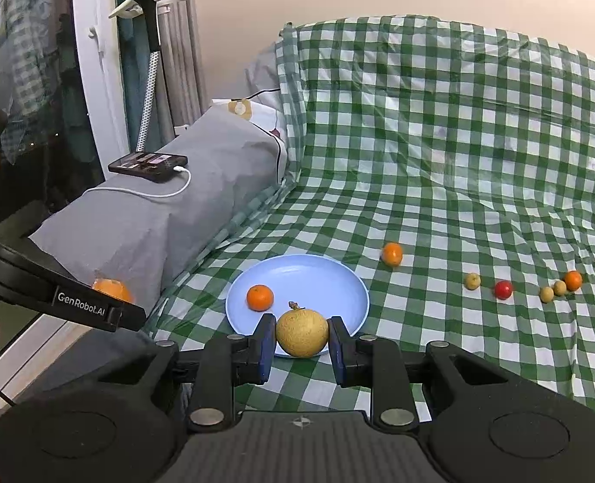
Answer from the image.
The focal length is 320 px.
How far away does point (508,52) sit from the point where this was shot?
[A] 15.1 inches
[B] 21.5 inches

B

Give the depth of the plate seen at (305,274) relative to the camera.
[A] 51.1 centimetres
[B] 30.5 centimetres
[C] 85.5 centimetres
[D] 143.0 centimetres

A

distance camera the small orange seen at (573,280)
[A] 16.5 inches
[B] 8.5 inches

A

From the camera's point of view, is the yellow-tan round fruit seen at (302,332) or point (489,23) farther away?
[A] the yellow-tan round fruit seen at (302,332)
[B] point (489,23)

B

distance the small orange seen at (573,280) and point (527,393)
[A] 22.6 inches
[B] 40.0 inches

A

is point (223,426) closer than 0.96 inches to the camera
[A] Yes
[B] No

B

